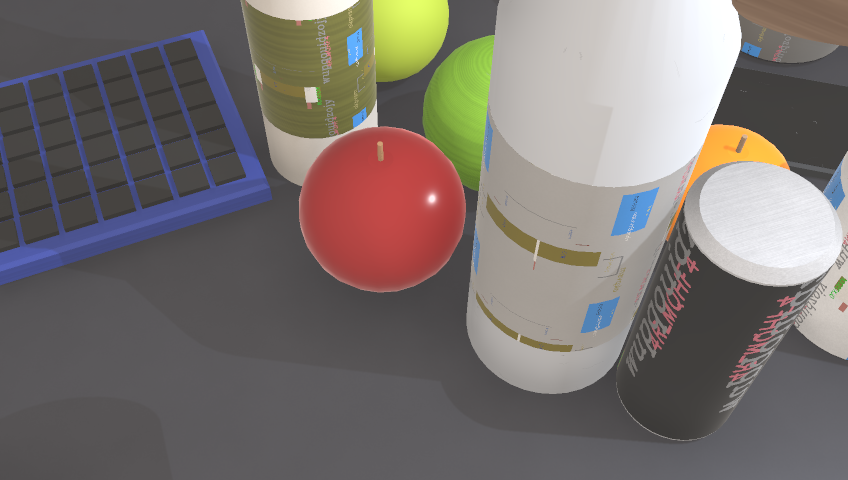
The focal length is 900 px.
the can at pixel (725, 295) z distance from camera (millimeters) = 303
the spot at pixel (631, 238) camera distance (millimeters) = 315
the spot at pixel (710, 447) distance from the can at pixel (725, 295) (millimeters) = 121
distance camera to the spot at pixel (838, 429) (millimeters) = 402
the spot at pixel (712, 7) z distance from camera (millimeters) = 251
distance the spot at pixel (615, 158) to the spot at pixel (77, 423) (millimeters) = 267
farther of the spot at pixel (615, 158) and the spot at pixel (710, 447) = spot at pixel (710, 447)
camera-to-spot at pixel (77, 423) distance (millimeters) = 398
